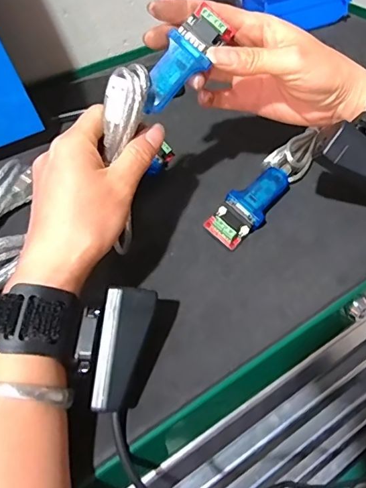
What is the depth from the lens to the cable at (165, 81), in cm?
30.4
